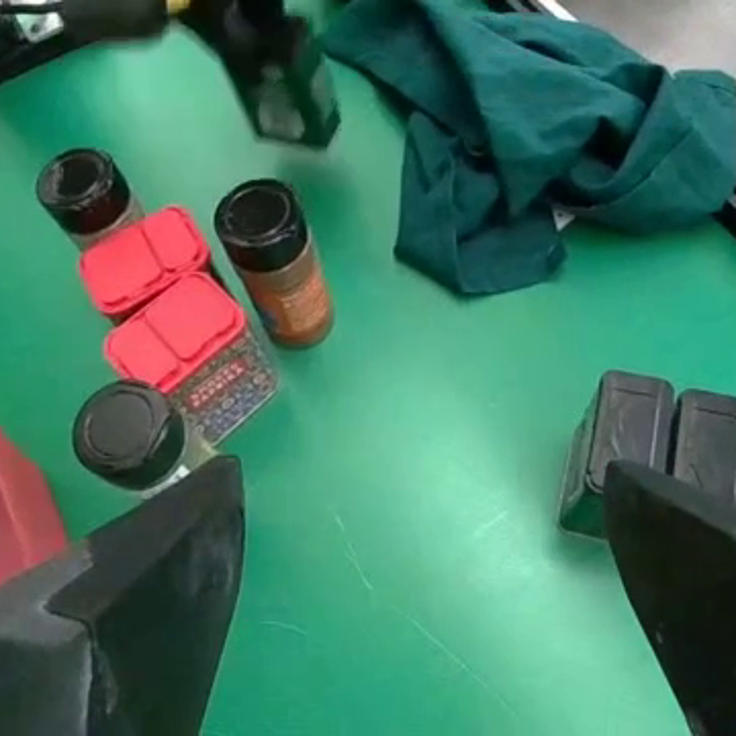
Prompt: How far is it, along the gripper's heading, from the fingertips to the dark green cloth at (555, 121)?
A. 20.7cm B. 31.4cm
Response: B.

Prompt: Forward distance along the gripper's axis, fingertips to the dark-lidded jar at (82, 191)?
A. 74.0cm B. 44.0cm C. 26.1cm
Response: C.

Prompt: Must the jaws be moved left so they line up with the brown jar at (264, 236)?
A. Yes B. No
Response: A.

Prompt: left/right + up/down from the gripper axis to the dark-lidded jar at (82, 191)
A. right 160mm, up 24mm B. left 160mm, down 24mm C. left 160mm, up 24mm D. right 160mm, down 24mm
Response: C.

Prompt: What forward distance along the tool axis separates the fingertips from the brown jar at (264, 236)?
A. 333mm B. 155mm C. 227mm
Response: C.

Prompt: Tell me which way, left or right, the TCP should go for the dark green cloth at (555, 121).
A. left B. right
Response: B.

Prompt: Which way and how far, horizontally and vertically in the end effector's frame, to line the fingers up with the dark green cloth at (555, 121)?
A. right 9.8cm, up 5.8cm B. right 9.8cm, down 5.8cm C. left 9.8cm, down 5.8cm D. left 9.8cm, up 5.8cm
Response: A.

